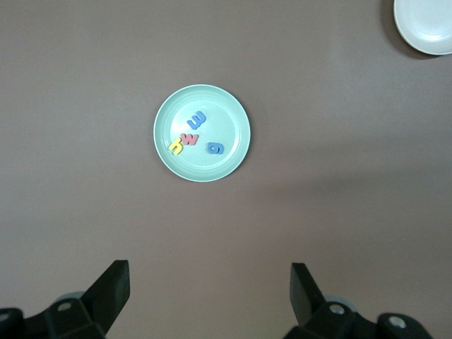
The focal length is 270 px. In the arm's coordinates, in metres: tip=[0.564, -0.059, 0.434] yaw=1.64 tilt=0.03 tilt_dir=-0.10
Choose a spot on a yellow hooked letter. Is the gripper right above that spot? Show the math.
Yellow hooked letter: at (175, 146)
Going straight down, the gripper lands at: (224, 177)
Offset right in the picture ≈ -0.102 m
Offset up in the picture ≈ 0.069 m
Picture right, in the arm's axes = (cos(yaw), sin(yaw)) = (cos(1.64), sin(1.64)) = (-0.069, 0.998)
Picture up, in the arm's axes = (-sin(yaw), cos(yaw)) = (-0.998, -0.069)
Move = offset right × picture right + offset up × picture up = -0.102 × (-0.069, 0.998) + 0.069 × (-0.998, -0.069) = (-0.062, -0.107) m
Target = tip + move = (0.564, -0.059) + (-0.062, -0.107) = (0.502, -0.166) m
Distance to move = √((-0.062)² + (-0.107)²) = 0.124 m
Lined up (within 0.02 m)? 0.124 ≥ 0.02, so no
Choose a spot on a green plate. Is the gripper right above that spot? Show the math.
Green plate: at (229, 162)
Going straight down, the gripper lands at: (224, 177)
Offset right in the picture ≈ 0.012 m
Offset up in the picture ≈ 0.032 m
Picture right, in the arm's axes = (cos(yaw), sin(yaw)) = (cos(1.64), sin(1.64)) = (-0.069, 0.998)
Picture up, in the arm's axes = (-sin(yaw), cos(yaw)) = (-0.998, -0.069)
Move = offset right × picture right + offset up × picture up = 0.012 × (-0.069, 0.998) + 0.032 × (-0.998, -0.069) = (-0.033, 0.010) m
Target = tip + move = (0.564, -0.059) + (-0.033, 0.010) = (0.531, -0.049) m
Distance to move = √((-0.033)² + 0.010²) = 0.034 m
Lined up (within 0.02 m)? 0.034 ≥ 0.02, so no
